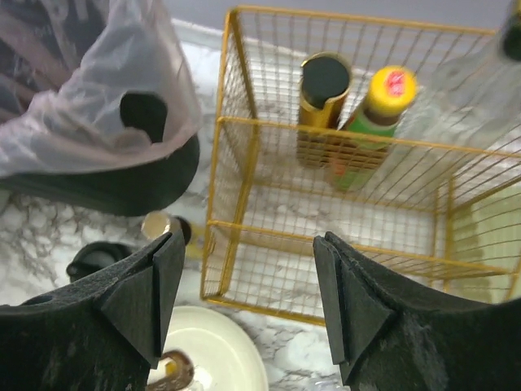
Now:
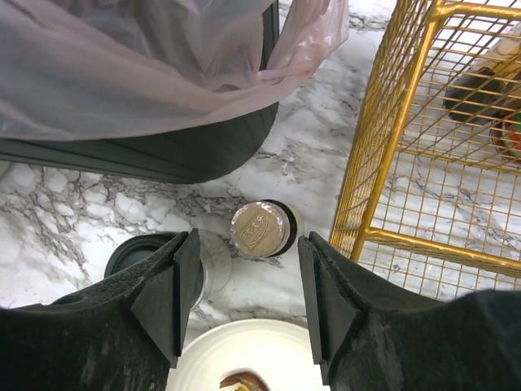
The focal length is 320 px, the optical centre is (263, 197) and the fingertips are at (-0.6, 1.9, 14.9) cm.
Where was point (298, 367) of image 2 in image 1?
[217, 346]
